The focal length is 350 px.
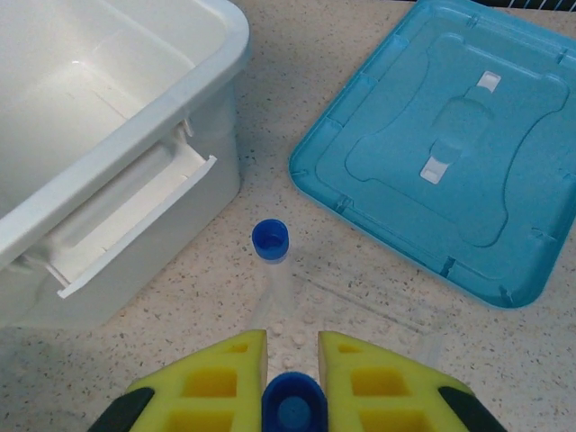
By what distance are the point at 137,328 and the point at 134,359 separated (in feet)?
0.078

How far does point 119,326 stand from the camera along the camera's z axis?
29.2 centimetres

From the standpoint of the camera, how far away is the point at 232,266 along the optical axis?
1.021 feet

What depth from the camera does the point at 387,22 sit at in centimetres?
43.5

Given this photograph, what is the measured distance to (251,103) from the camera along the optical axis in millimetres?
386

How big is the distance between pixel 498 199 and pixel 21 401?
43.7 cm

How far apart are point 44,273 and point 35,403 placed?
16.5cm

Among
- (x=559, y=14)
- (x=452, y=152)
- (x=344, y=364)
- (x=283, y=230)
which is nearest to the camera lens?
(x=344, y=364)

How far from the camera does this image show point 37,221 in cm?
14.3

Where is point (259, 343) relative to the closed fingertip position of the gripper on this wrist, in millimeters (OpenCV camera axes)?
(-8, -6, -10)

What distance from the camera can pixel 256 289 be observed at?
0.303 meters

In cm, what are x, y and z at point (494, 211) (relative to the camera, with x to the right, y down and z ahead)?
(18.9, -0.8, 32.2)

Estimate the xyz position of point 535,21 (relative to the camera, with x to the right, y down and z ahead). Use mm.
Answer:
(304, -245, 430)

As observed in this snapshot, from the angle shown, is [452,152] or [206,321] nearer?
[206,321]

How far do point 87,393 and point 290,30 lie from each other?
0.433 m

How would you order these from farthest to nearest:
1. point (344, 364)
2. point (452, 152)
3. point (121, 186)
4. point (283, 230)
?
point (452, 152), point (121, 186), point (283, 230), point (344, 364)

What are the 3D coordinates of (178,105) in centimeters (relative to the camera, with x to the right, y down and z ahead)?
(-5.2, -5.4, 16.6)

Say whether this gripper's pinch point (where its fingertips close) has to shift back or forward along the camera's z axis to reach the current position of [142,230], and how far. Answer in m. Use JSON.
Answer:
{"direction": "forward", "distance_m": 0.070}

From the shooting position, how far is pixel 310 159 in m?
0.349

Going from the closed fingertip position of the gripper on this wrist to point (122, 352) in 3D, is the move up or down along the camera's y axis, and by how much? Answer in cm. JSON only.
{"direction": "down", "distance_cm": 7.3}

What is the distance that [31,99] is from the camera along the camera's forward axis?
0.390m

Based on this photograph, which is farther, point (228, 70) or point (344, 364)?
point (228, 70)

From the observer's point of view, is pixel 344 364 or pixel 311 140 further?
pixel 311 140

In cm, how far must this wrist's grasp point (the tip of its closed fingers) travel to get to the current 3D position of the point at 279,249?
5.8

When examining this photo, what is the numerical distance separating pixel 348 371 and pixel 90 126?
400 mm

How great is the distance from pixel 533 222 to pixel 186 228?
0.306 meters

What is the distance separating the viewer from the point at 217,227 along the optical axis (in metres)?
0.327
